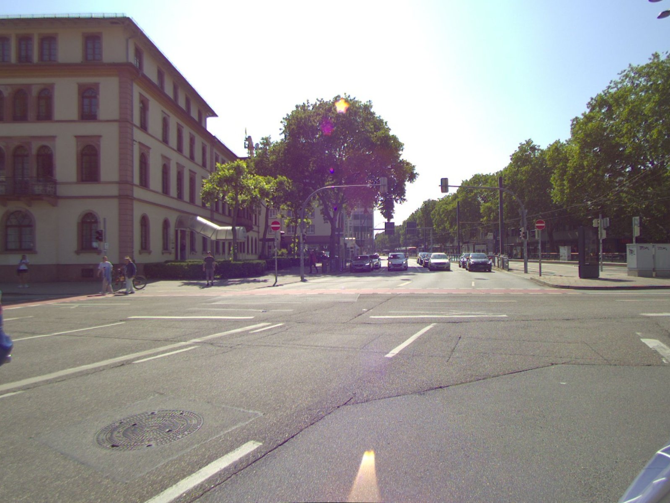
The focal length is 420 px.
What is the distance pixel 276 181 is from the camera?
122 feet

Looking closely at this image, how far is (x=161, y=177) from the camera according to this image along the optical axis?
3146 centimetres

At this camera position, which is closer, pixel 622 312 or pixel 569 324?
pixel 569 324

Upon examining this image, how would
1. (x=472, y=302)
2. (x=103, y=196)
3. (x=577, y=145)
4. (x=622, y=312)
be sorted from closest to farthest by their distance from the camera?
(x=622, y=312), (x=472, y=302), (x=103, y=196), (x=577, y=145)

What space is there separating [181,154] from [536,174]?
56509mm

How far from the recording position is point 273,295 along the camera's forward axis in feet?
51.1

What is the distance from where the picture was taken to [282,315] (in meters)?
10.2

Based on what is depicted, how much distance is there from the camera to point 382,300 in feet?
42.1

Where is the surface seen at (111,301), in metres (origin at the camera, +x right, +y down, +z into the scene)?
(-8.04, 1.73, 15.00)

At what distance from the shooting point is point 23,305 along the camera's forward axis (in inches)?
550

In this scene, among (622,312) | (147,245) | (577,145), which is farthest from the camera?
(577,145)

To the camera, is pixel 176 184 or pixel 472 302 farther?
pixel 176 184

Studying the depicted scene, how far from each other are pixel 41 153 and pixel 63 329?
2336 centimetres

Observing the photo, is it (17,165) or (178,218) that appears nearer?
(17,165)

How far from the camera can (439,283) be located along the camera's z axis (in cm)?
2025

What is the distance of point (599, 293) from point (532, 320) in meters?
8.21

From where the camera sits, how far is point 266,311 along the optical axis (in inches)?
435

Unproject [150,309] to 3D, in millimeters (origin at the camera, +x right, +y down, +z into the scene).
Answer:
(-5374, 1613, 12154)

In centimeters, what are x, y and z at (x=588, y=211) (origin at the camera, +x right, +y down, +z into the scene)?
(3708, -564, 6074)

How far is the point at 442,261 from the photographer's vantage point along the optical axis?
33970mm

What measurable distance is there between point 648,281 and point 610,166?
3291 centimetres

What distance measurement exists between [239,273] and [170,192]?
991 cm

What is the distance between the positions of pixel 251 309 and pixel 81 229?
20.2 m
